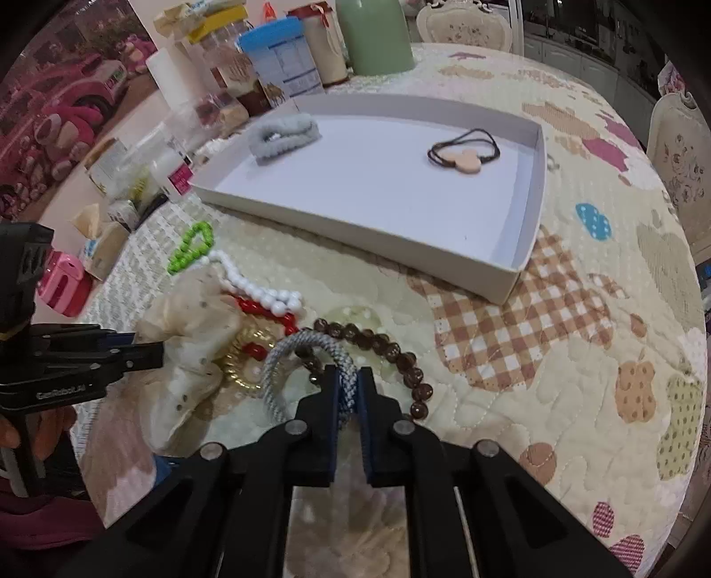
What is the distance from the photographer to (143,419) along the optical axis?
0.457 feet

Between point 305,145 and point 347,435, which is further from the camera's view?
point 305,145

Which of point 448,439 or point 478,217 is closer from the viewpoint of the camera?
point 448,439

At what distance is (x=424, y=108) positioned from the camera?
0.24 meters

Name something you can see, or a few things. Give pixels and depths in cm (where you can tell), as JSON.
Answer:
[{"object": "wooden charm", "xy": [465, 154], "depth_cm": 19.9}, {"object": "white tray", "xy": [507, 276], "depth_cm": 11.8}, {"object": "blue-lidded can", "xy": [280, 58]}, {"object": "grey woven hair ring", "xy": [285, 350]}, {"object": "grey scrunchie", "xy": [282, 136], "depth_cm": 26.4}, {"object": "brown bead bracelet", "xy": [378, 343]}]

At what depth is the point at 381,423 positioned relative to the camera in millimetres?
83

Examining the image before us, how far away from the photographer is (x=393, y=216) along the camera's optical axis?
19.1cm

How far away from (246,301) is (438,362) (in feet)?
0.43

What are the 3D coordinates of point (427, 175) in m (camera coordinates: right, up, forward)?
(0.072, 0.108, 0.204)

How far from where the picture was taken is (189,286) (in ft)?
0.53

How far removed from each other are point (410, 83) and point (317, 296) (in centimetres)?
41.9

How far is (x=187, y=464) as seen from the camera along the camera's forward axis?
0.06 m

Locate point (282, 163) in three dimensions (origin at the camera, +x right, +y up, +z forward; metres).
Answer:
(-0.067, 0.158, 0.272)

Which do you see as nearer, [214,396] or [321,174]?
[214,396]

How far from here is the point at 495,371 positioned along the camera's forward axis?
127mm

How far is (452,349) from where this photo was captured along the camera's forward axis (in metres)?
0.14

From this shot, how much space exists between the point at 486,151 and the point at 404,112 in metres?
0.12

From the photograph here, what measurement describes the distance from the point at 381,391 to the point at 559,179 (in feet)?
0.81
